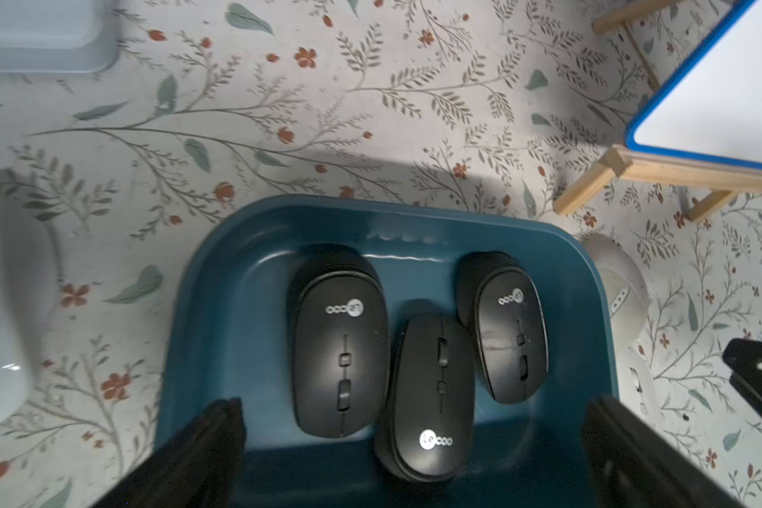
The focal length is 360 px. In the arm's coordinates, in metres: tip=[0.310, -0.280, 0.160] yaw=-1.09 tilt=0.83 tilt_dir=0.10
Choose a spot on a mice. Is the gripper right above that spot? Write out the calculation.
Mice: at (340, 353)
Going straight down, the gripper lands at: (328, 368)
Error right in the picture: about 0.006 m
Error up in the picture: about 0.007 m
Picture right, in the arm's axes = (cos(yaw), sin(yaw)) = (cos(-1.09), sin(-1.09)) = (0.462, -0.887)
Picture up, in the arm's axes = (-sin(yaw), cos(yaw)) = (0.887, 0.462)
Move = error right * picture right + error up * picture up = 0.006 * (0.462, -0.887) + 0.007 * (0.887, 0.462) = (0.009, -0.002) m
New position = tip + move = (0.310, -0.280) + (0.009, -0.002) = (0.319, -0.282) m
Distance to move = sqrt(0.009^2 + (-0.002)^2) = 0.009 m
Lined up (within 0.02 m)? 0.009 < 0.02, so yes
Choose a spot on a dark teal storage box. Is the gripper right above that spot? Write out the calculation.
Dark teal storage box: at (205, 280)
Going straight down, the gripper lands at: (328, 368)
Error right in the picture: about -0.063 m
Error up in the picture: about 0.041 m
Picture right, in the arm's axes = (cos(yaw), sin(yaw)) = (cos(-1.09), sin(-1.09)) = (0.462, -0.887)
Picture up, in the arm's axes = (-sin(yaw), cos(yaw)) = (0.887, 0.462)
Move = error right * picture right + error up * picture up = -0.063 * (0.462, -0.887) + 0.041 * (0.887, 0.462) = (0.007, 0.075) m
New position = tip + move = (0.310, -0.280) + (0.007, 0.075) = (0.317, -0.205) m
Distance to move = sqrt(0.007^2 + 0.075^2) = 0.075 m
Lined up (within 0.02 m)? 0.075 >= 0.02, so no
